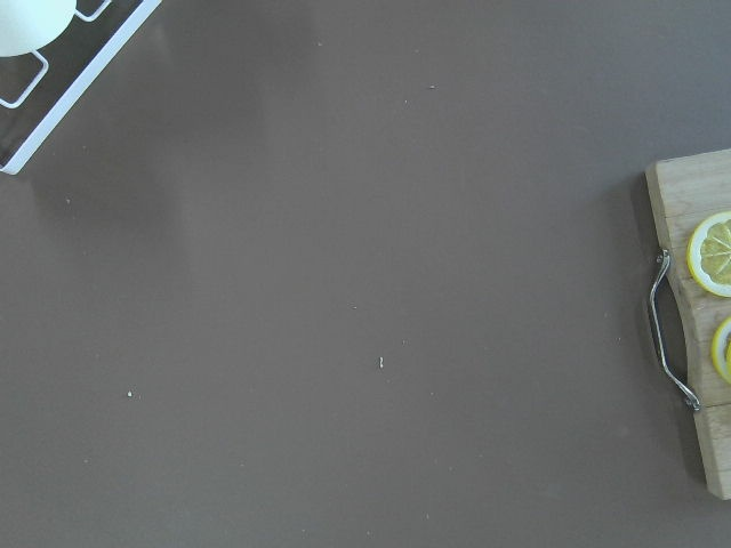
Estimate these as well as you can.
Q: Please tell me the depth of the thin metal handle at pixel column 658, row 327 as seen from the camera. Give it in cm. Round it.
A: 38 cm
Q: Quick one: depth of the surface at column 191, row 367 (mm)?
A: 393 mm
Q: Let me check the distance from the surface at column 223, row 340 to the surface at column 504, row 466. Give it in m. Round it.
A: 0.22 m
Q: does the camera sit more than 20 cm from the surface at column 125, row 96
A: Yep
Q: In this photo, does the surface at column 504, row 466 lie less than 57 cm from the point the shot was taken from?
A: Yep
